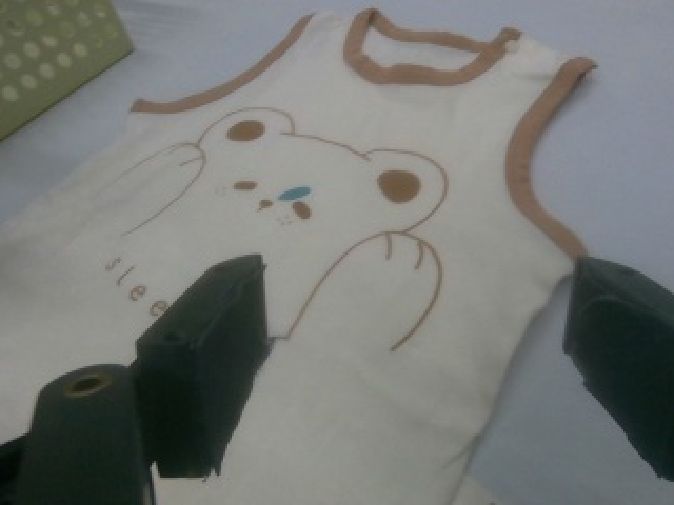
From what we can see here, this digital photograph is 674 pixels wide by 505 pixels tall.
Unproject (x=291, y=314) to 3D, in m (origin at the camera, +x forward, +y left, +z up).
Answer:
(0.193, 0.018, -0.026)

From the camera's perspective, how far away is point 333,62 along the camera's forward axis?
0.317m

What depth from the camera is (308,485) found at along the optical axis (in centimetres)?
15.0

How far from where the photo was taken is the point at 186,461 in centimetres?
7.3

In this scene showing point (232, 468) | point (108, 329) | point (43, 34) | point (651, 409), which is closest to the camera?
point (651, 409)

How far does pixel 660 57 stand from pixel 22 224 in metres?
0.379

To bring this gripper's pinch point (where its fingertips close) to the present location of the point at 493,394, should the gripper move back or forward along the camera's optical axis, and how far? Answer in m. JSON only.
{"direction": "forward", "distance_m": 0.043}

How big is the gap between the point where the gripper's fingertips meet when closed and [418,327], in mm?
70

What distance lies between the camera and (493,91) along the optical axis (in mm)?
260

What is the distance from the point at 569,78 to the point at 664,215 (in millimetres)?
101

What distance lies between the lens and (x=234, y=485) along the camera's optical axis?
15.6cm

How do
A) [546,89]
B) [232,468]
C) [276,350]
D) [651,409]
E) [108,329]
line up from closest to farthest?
[651,409] → [232,468] → [276,350] → [108,329] → [546,89]

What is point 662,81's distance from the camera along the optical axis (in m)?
0.237

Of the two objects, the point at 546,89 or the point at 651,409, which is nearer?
the point at 651,409

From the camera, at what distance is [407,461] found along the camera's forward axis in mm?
148

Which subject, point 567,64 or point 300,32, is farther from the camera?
point 300,32

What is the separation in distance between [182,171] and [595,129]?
0.227 m

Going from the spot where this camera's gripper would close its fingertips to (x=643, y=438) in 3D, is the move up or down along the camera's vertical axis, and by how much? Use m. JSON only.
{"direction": "down", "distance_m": 0.022}

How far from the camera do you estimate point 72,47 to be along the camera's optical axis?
13.97 inches

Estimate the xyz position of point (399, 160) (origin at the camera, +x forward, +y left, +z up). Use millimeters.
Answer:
(239, -33, 48)

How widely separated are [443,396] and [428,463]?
23 mm

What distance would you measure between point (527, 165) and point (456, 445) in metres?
0.139

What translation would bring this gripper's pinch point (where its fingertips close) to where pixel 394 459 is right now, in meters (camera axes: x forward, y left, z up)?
(0.038, -0.001, -0.060)

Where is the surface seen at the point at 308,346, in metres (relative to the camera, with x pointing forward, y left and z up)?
(0.182, 0.011, -0.037)

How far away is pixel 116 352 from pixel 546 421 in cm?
17.1

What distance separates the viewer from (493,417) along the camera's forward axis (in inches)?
5.90

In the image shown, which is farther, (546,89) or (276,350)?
(546,89)
